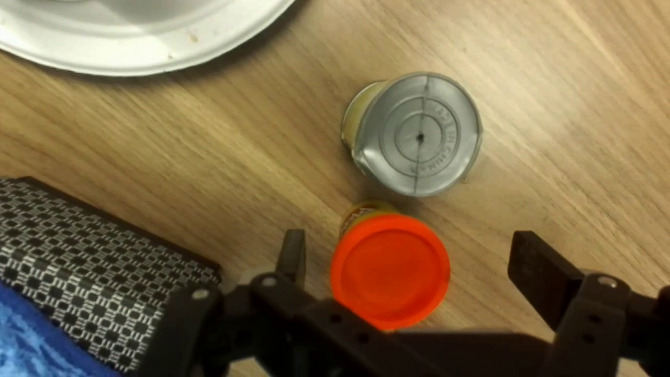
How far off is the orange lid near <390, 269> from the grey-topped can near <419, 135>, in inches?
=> About 2.3in.
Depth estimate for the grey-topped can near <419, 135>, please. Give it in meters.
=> Looks like 0.139m.
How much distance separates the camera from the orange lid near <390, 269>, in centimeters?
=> 16.2cm, roughly.
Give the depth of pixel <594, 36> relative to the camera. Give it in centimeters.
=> 19.5cm, roughly.
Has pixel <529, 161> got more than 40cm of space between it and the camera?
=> No
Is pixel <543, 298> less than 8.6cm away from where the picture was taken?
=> No
